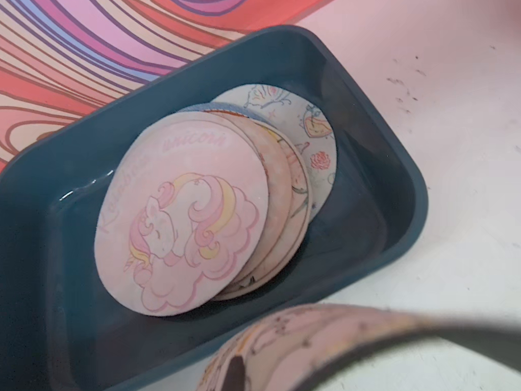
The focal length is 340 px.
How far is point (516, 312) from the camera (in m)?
0.243
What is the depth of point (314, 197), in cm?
31.4
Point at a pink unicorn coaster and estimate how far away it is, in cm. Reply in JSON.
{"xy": [184, 209], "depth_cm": 31.0}
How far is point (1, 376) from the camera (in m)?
0.264
